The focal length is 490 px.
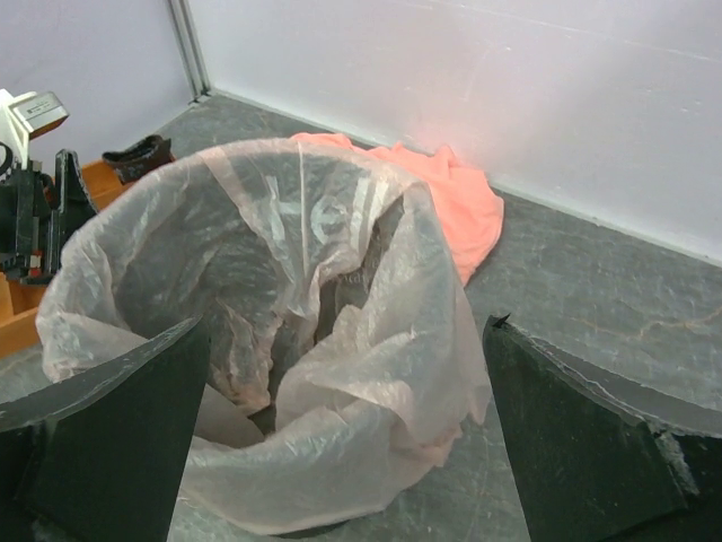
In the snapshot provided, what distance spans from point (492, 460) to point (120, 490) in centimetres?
45.7

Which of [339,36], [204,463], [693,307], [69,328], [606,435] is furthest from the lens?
[339,36]

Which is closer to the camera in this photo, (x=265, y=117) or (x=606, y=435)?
(x=606, y=435)

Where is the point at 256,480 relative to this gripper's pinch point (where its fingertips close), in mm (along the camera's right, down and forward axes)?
(-44, 80, 76)

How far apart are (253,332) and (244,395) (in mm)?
55

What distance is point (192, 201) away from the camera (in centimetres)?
36.1

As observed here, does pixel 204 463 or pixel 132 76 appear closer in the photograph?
pixel 204 463

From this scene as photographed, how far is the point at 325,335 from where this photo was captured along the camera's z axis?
15.20 inches

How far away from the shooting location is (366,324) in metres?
0.29

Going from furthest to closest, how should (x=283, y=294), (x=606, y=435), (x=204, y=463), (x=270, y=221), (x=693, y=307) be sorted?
(x=693, y=307) > (x=283, y=294) > (x=270, y=221) > (x=204, y=463) > (x=606, y=435)

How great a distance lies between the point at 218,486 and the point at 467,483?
1.029 ft

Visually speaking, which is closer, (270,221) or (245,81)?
(270,221)

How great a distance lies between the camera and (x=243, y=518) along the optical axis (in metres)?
0.25

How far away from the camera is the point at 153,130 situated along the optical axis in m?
0.96

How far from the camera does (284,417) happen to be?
0.949 ft

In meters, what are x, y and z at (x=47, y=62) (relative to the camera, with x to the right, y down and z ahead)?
(-0.483, -0.321, 0.737)

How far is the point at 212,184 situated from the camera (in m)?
0.36

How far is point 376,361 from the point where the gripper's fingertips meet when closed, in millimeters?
101

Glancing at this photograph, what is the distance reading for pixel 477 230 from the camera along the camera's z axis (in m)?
0.67

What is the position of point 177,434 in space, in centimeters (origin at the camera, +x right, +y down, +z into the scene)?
(-4.6, 4.1, 12.0)

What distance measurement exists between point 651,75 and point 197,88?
80.8 cm

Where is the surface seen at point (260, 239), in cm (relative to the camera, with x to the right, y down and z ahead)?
(-8.2, -2.5, 39.6)

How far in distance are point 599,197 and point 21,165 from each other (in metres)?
0.69

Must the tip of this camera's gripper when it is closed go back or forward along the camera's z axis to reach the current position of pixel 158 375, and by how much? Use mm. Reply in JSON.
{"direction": "back", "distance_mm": 41}

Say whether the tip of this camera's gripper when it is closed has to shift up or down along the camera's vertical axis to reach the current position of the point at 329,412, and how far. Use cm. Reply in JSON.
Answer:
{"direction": "down", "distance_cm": 5.2}

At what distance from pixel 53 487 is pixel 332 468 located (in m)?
0.17

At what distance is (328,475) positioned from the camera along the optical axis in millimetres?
233
